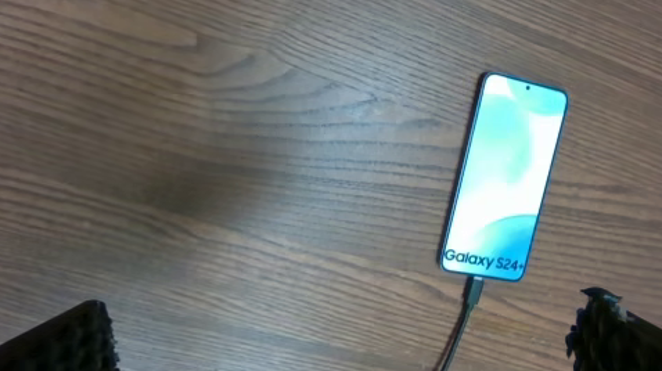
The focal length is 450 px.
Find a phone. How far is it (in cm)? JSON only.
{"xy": [518, 115], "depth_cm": 34.1}
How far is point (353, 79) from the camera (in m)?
0.327
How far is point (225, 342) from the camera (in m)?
0.334
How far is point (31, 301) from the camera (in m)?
0.304
